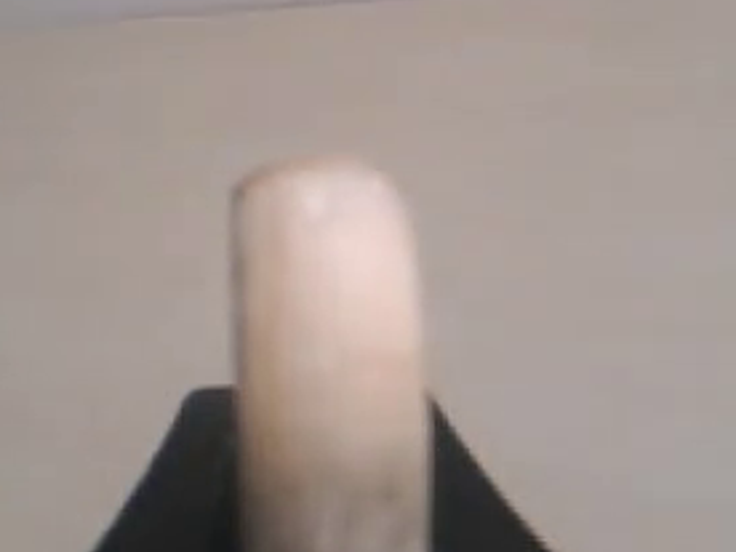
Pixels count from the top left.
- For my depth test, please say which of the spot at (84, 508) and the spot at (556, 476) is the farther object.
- Given the spot at (84, 508) and the spot at (556, 476), the farther one from the lens is the spot at (84, 508).
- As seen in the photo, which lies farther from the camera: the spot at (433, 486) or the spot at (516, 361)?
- For the spot at (433, 486) versus the spot at (516, 361), the deeper object is the spot at (516, 361).
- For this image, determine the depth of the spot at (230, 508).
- From where the picture was taken, the spot at (230, 508) is about 9.6 centimetres away.
